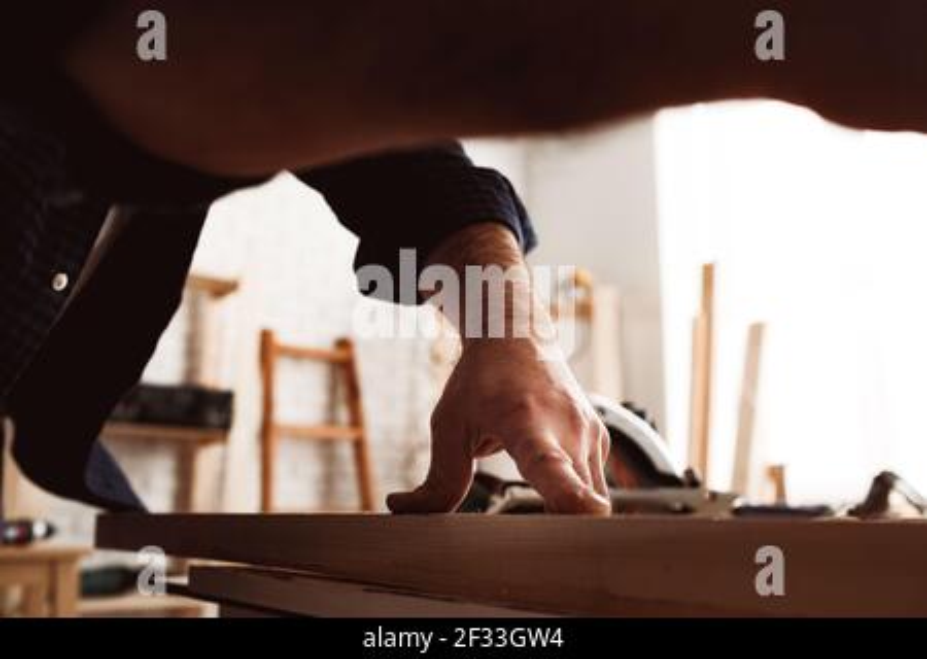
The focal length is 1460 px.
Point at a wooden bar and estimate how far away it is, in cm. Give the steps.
Pixel: (703, 375)
Endpoints: (703, 480), (707, 264)
Apparent size = sqrt((707 - 703)^2 + (480 - 264)^2) = 216 px
Real size: about 60.0 cm
Depth = focal length * real size / apparent size = 1460 * 60.0 / 216 = 405.6 cm
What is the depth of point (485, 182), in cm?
138.2
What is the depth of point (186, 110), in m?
0.715
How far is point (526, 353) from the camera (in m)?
1.266
